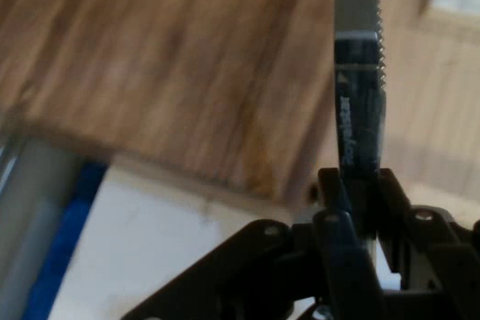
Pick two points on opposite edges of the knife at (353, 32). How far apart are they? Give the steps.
Real span ≈ 1.4 cm
Endpoints: (334, 33), (381, 31)
Span in pixels = sqrt((381 - 334)^2 + (33 - 31)^2) = 47 px
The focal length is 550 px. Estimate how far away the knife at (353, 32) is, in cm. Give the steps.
Depth = focal length * real span / span in pixels = 550 * 1.4 / 47 = 16.4 cm
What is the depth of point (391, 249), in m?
0.148
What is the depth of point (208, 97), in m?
0.387
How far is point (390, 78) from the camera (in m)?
0.491
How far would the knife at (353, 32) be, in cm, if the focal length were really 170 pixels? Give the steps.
Depth = focal length * real span / span in pixels = 170 * 1.4 / 47 = 5.1 cm
